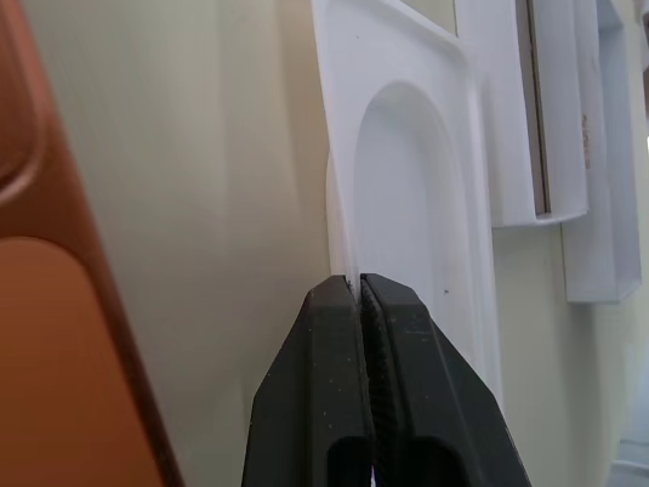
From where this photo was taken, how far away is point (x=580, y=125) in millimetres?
Somewhere near 244 millimeters.
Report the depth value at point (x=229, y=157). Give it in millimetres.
I'd say 94 millimeters.
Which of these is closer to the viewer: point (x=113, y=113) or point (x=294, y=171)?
Should be point (x=113, y=113).
